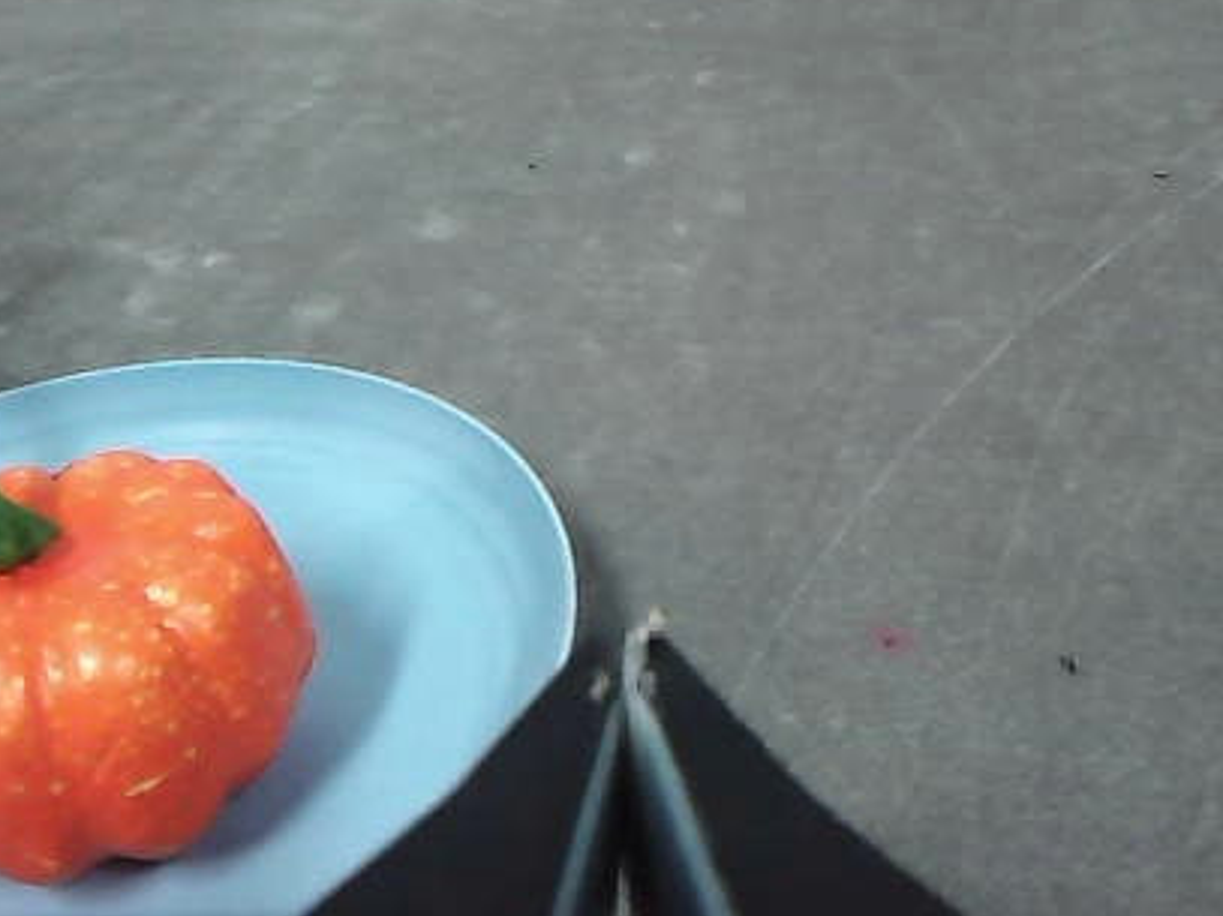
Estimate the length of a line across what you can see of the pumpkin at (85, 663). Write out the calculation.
Physical size ≈ 7.6 cm
Endpoints: (30, 469), (141, 856)
Size in the image = √((141 - 30)² + (856 - 469)²) = 403 px
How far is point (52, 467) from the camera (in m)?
0.345
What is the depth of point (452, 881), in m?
0.083
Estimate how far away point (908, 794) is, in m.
0.262
